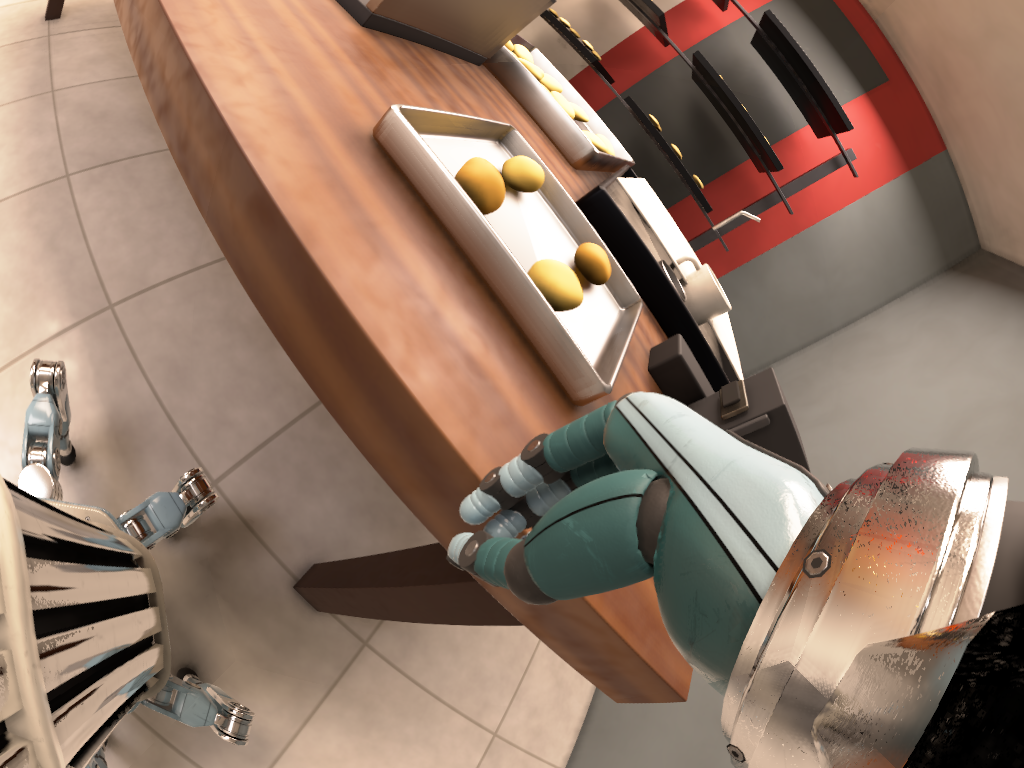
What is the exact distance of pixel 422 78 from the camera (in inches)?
14.32

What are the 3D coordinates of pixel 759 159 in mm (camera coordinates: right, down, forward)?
(1169, -1061, 1485)

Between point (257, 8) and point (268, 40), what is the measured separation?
0.07 m

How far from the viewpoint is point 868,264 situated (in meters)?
1.74

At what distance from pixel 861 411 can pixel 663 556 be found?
2083mm

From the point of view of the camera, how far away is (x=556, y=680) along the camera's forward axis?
1.12 metres

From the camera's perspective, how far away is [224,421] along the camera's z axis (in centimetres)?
77.0

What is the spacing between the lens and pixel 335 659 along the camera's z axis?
715mm

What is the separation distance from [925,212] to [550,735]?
3241 millimetres

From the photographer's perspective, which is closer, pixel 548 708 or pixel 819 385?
pixel 548 708

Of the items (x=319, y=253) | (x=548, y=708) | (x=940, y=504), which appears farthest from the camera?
(x=548, y=708)

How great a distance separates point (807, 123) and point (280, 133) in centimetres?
261.0

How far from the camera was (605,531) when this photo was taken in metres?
0.08

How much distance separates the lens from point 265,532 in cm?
74.4

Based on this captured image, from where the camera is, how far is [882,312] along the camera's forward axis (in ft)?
5.77

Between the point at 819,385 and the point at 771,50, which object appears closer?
the point at 771,50

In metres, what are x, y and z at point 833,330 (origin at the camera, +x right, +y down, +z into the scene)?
(2.035, -0.339, 2.020)

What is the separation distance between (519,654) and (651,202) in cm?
130.6

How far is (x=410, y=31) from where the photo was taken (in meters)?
0.38

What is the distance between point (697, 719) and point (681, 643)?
4.530 ft

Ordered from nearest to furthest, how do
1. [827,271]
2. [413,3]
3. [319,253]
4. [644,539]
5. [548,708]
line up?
[644,539] < [319,253] < [413,3] < [548,708] < [827,271]

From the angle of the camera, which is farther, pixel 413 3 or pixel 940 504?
pixel 413 3

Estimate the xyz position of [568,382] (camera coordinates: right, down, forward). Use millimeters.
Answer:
(39, -1, 280)
